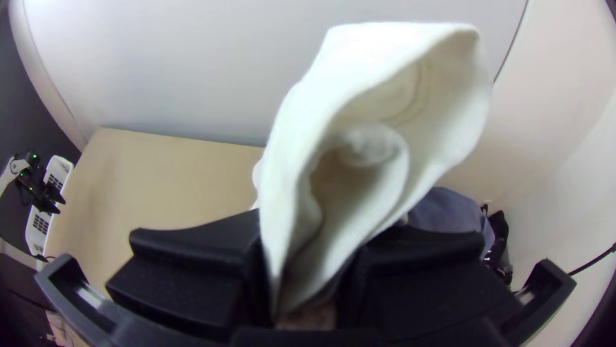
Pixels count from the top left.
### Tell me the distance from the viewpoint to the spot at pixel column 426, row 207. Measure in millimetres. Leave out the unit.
266

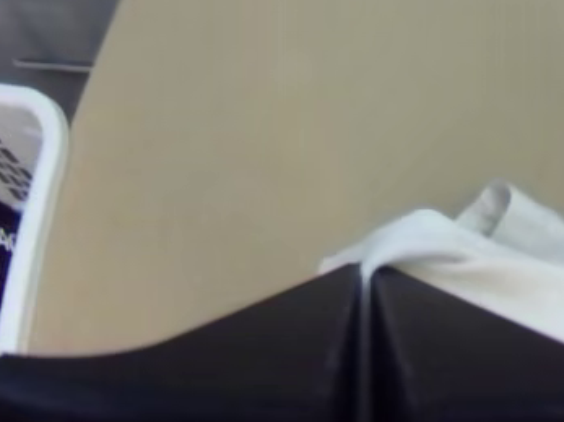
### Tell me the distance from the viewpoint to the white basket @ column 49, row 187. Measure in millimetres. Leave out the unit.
381

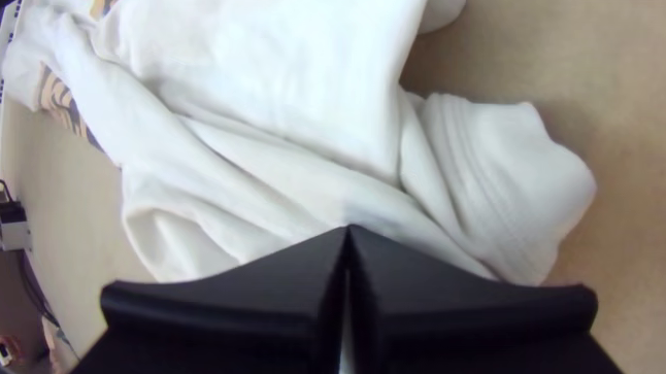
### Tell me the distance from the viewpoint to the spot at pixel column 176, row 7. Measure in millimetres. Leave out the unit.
142

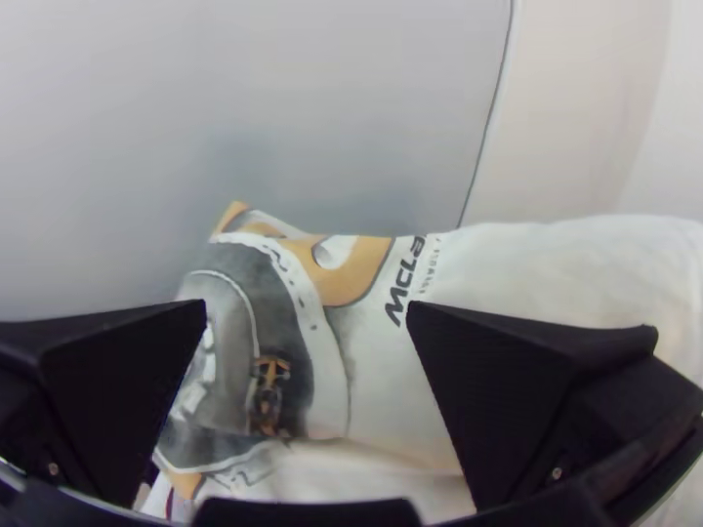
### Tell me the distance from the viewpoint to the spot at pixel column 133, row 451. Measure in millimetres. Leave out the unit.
59

